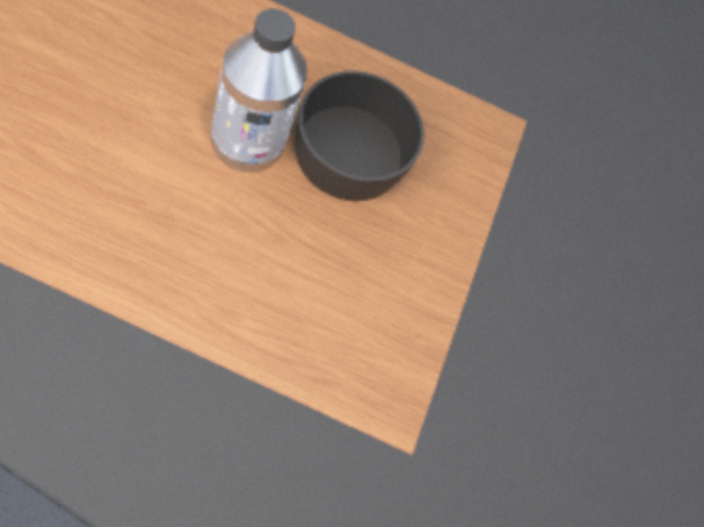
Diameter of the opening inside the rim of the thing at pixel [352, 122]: 0.106 metres
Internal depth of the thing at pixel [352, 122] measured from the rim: 0.045 metres
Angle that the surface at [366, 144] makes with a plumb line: 90 deg
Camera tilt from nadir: 28 deg
